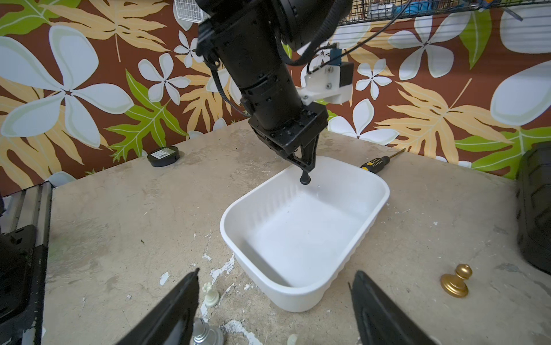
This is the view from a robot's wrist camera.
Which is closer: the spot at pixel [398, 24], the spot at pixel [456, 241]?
spot at pixel [456, 241]

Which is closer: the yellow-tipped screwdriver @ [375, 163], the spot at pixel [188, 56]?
yellow-tipped screwdriver @ [375, 163]

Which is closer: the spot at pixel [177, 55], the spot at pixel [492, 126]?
spot at pixel [492, 126]

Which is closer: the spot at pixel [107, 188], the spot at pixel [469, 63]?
spot at pixel [469, 63]

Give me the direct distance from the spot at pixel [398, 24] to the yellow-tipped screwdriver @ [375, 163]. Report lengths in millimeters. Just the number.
317

